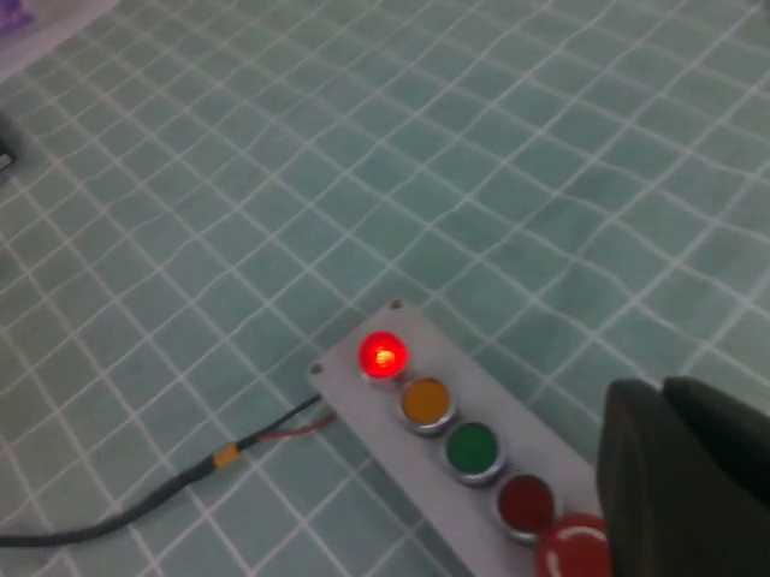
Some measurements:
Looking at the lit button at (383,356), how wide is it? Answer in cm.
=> 2.6
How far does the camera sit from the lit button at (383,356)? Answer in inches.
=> 15.1
